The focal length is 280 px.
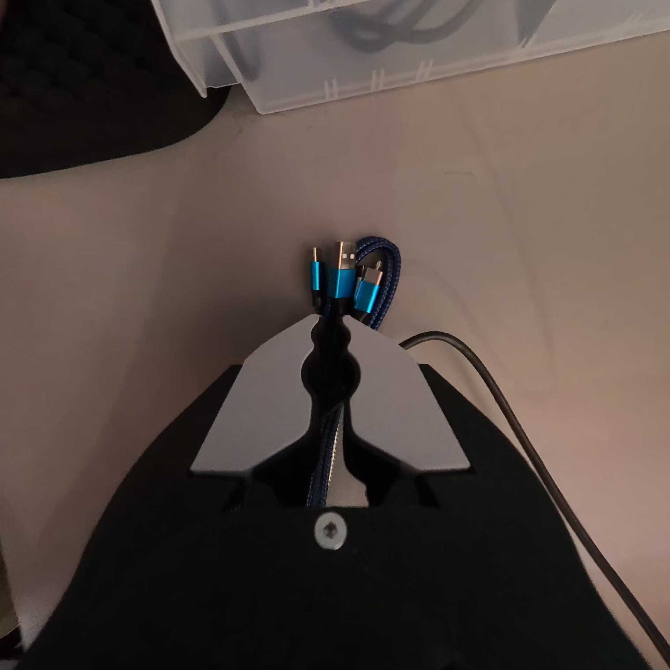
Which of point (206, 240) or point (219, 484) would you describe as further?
point (206, 240)

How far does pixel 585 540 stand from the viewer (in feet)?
0.495

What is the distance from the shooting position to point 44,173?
0.159 m

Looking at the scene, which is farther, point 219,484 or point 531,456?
point 531,456

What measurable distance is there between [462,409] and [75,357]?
0.206 m

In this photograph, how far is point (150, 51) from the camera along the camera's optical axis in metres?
0.135

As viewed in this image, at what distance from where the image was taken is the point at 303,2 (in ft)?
0.316

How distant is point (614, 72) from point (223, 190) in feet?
0.688

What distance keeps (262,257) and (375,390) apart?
0.106m

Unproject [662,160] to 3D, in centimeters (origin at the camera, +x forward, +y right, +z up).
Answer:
(14.3, 16.6, 8.9)

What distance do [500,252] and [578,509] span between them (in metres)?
0.147

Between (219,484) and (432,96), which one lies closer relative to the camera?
(219,484)

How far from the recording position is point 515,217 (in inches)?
5.84

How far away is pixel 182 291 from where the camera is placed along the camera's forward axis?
15.9 centimetres

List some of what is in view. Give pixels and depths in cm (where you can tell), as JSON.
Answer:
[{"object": "beige table", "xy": [507, 217], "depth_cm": 14.8}, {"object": "clear plastic bin", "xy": [362, 80]}, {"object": "thin black cord", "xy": [507, 406]}, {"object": "blue braided usb cable", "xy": [388, 277]}, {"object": "bright blue plug housings", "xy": [341, 281], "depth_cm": 14.4}]

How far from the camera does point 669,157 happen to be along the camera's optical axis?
143 mm

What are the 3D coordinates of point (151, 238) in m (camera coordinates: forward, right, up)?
(0.158, -0.103, 0.055)

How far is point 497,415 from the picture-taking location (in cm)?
15.5
